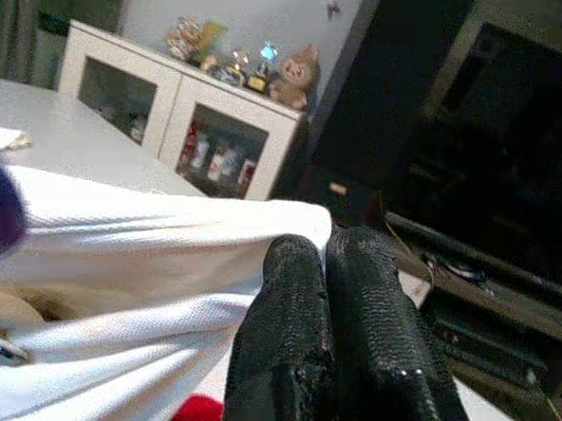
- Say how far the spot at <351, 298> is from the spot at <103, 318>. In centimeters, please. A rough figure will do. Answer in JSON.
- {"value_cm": 7}
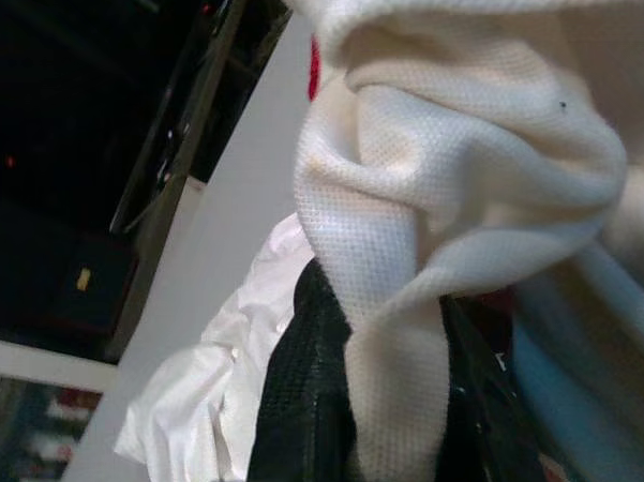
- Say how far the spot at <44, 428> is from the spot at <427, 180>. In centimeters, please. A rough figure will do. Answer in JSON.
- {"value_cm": 126}
